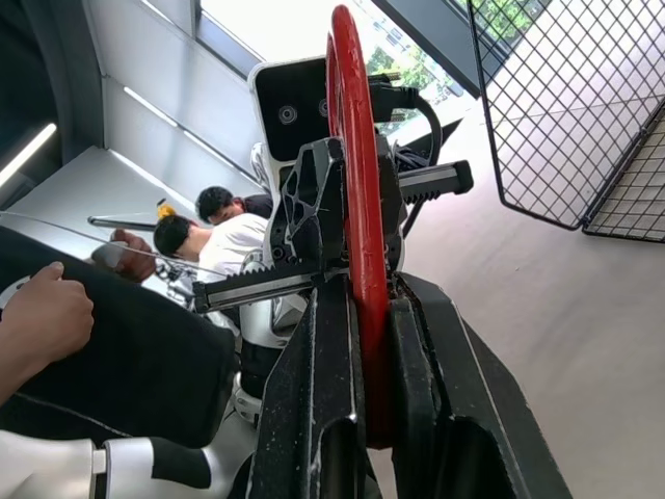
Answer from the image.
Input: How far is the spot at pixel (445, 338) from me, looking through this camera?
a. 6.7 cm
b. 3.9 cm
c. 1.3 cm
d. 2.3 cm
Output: a
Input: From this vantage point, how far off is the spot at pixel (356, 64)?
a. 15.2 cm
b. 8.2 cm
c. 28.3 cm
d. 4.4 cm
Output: b
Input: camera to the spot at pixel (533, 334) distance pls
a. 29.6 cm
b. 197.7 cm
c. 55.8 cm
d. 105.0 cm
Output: a
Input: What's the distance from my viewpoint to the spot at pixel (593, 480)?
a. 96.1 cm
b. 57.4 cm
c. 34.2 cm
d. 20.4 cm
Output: d
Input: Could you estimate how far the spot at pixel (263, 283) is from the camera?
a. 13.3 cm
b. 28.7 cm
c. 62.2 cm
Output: a
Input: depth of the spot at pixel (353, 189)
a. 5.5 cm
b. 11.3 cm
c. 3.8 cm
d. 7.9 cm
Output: d
